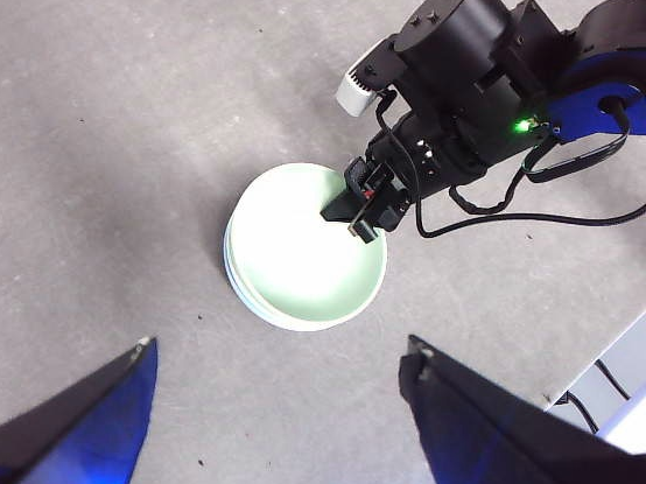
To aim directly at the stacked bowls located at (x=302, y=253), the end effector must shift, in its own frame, down.
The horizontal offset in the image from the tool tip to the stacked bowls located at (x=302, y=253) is 0.7 in to the right.
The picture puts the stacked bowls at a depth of 18.1 in.
